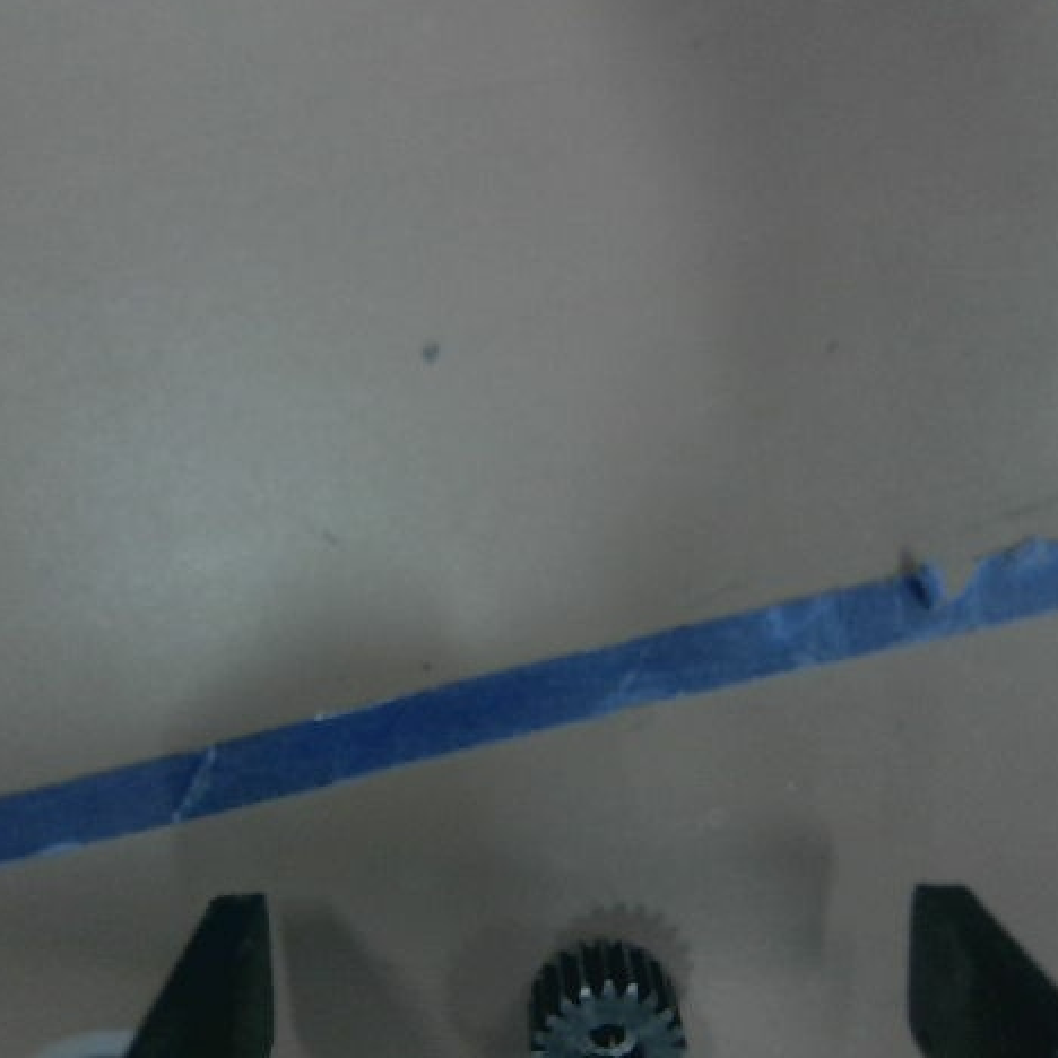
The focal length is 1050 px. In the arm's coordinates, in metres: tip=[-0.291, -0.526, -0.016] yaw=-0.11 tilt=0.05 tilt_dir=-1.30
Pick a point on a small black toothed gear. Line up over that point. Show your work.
Small black toothed gear: at (602, 998)
Going straight down, the gripper lands at: (582, 913)
Gap right in the picture ≈ 0.001 m
Gap up in the picture ≈ -0.004 m
Picture right, in the arm's axes = (cos(yaw), sin(yaw)) = (cos(-0.11), sin(-0.11)) = (0.994, -0.110)
Picture up, in the arm's axes = (-sin(yaw), cos(yaw)) = (0.110, 0.994)
Move = gap right × picture right + gap up × picture up = 0.001 × (0.994, -0.110) + (-0.004) × (0.110, 0.994) = (0.001, -0.004) m
New position = tip + move = (-0.291, -0.526) + (0.001, -0.004) = (-0.290, -0.530) m
Length of the move = √(0.001² + (-0.004)²) = 0.004 m
Already lined up (within 0.02 m)? 0.004 < 0.02, so yes
